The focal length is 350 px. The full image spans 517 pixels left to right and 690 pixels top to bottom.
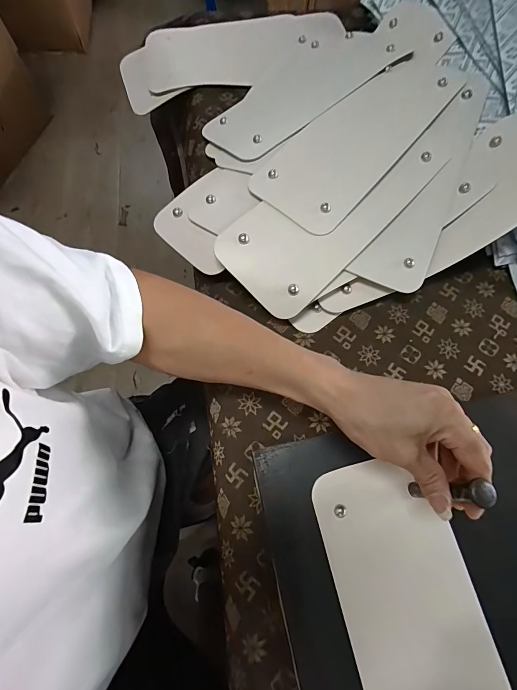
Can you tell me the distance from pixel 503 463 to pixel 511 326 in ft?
0.53

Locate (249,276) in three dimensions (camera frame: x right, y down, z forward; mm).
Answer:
(-10, -75, 382)

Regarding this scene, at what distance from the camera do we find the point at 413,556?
318 millimetres

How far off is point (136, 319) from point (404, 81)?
18.11 inches

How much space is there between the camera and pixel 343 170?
408mm

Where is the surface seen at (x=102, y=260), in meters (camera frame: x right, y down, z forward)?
(-0.131, -0.071, 0.293)

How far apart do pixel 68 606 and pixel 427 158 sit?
55.7 centimetres

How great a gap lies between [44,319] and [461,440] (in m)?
0.31

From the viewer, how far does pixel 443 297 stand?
421 mm

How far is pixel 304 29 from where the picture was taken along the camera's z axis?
1.777 feet

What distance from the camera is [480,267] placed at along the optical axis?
43.5cm

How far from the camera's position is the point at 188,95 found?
1.683 feet

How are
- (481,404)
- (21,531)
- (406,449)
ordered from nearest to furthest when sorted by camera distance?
(21,531), (406,449), (481,404)

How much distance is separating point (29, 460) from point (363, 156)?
43.9 cm

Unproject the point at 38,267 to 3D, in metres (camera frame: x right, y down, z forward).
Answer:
(-0.134, -0.047, 0.213)

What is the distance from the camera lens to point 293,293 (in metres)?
0.38

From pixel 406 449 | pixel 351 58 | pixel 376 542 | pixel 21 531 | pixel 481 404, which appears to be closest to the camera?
pixel 21 531

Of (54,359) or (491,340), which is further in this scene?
(491,340)

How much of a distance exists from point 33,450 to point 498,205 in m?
0.48

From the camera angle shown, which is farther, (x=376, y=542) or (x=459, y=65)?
(x=459, y=65)

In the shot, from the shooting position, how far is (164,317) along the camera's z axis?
308 millimetres

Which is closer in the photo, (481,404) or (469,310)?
(481,404)

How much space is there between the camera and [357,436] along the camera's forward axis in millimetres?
284
